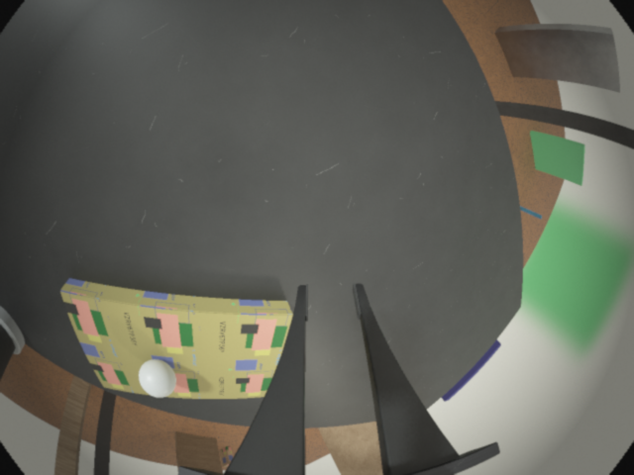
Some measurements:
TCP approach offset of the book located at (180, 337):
0.8 centimetres
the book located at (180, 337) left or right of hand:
left
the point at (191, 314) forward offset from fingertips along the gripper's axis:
2.0 centimetres
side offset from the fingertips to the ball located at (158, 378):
16.6 centimetres left
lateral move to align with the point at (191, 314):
12.3 centimetres left
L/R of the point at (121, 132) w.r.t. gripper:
left
